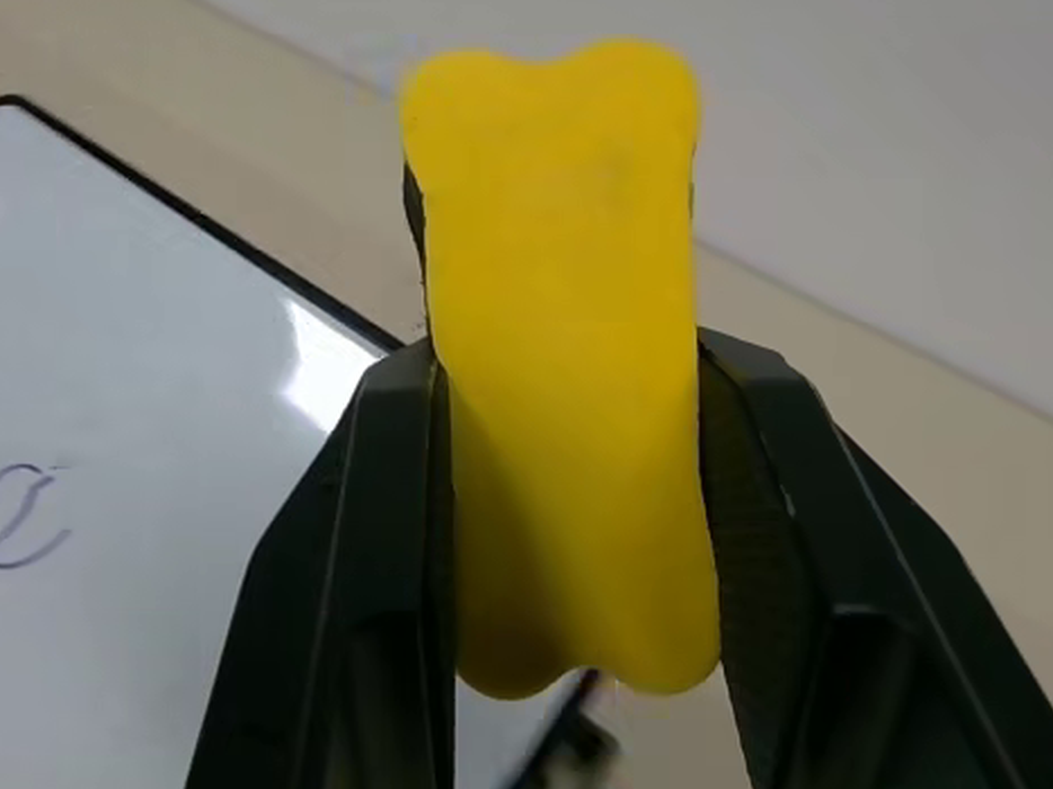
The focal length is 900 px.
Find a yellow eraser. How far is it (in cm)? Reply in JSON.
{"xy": [551, 167], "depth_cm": 9.3}
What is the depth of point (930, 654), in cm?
6.0
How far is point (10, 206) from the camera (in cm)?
28.1
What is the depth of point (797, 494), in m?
0.067
